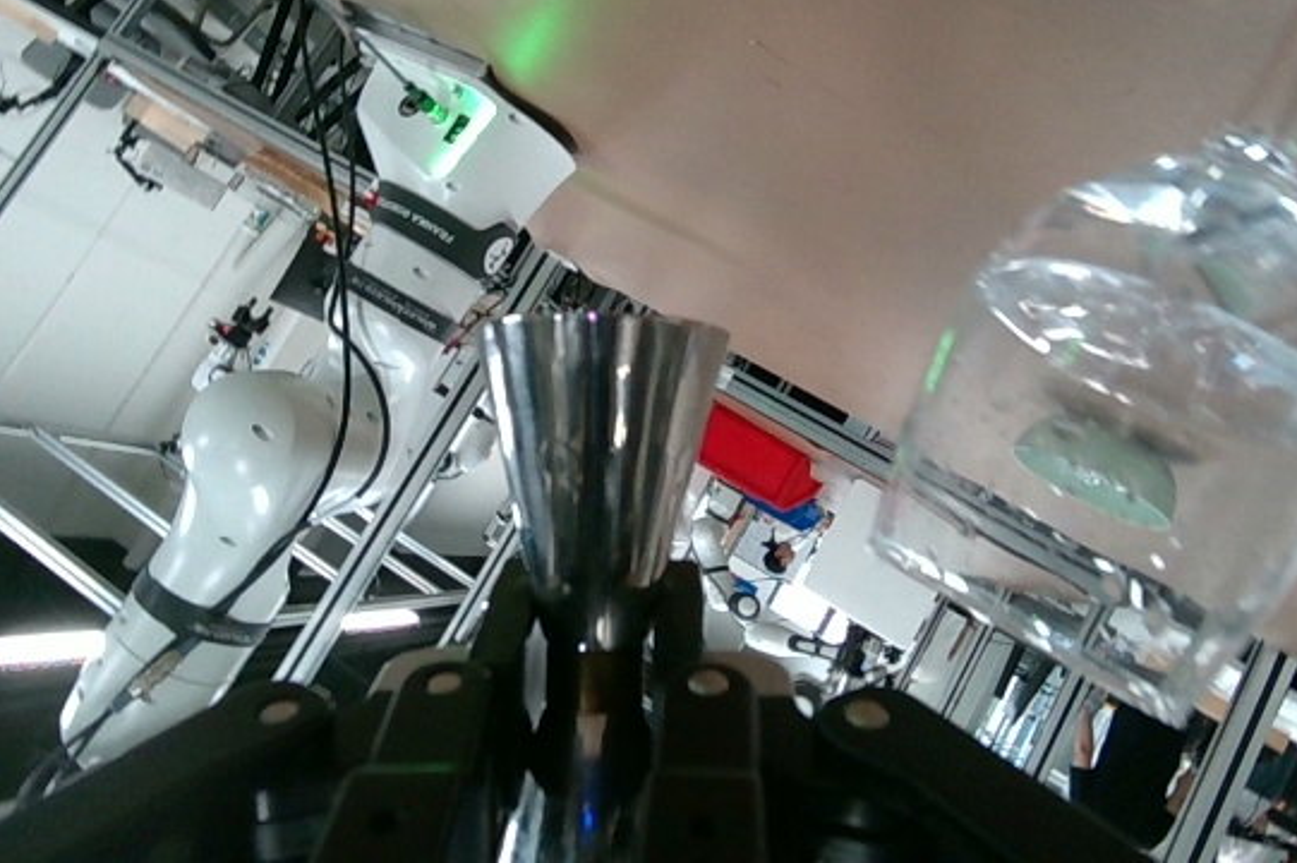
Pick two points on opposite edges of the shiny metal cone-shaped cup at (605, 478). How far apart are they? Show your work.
Actual size ≈ 5.0 cm
Opposite edges: (605, 315), (605, 650)
Apparent size = 650 − 315 = 335 px
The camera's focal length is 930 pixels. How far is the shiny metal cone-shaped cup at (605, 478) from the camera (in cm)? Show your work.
Distance from the camera = focal length × actual size / apparent size = 930 × 5.0 / 335 = 13.9 cm
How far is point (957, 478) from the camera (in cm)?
20.4
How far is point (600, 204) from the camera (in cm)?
100.3
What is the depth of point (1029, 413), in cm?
19.3
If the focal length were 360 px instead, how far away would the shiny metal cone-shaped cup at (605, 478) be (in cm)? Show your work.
Distance from the camera = focal length × actual size / apparent size = 360 × 5.0 / 335 = 5.4 cm
